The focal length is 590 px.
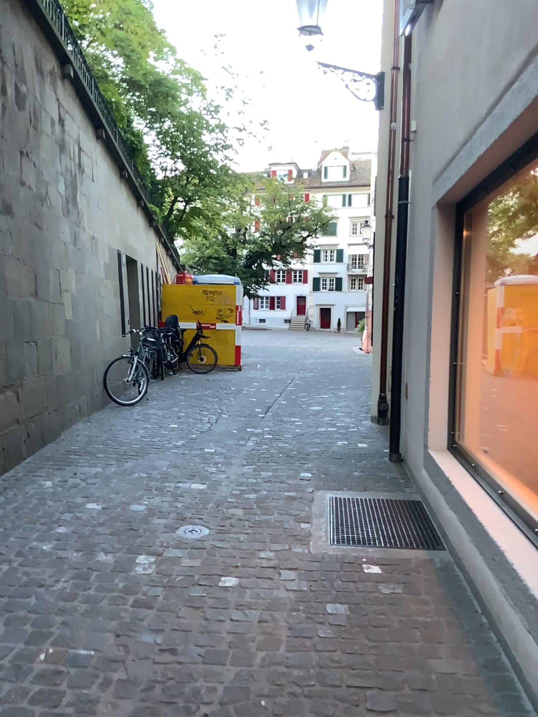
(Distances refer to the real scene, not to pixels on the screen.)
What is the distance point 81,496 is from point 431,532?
2322 mm

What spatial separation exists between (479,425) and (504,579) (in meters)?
1.15

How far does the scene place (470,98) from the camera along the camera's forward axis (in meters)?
2.93

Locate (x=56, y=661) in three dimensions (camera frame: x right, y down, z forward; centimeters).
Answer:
(-78, 114, 219)

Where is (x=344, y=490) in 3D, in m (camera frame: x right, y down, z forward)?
(0.57, 1.03, 4.40)

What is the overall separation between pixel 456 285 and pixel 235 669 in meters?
2.83

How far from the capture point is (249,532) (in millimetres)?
3537

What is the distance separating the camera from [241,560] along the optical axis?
3131 mm

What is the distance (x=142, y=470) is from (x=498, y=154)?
3488mm

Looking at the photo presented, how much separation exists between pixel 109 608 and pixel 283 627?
767 millimetres

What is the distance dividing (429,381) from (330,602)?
194 cm

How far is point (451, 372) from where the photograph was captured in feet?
13.5

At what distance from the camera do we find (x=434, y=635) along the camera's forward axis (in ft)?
7.81

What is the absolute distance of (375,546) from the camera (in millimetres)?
3332

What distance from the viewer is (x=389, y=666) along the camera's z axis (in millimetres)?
2182

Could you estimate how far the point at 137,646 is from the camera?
7.57 feet

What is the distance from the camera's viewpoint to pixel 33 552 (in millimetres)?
3150

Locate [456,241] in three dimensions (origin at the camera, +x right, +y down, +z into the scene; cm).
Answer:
(127, -74, 400)
